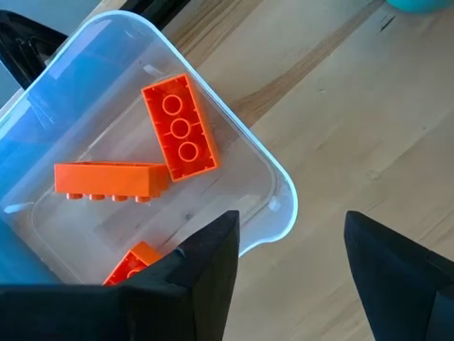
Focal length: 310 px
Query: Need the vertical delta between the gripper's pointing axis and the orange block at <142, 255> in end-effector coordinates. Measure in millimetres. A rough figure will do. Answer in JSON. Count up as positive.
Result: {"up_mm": -73}
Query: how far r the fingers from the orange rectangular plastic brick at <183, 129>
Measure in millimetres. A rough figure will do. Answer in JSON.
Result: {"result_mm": 126}
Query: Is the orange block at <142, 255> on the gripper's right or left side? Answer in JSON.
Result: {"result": "left"}
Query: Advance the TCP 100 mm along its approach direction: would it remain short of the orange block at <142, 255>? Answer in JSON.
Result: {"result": false}
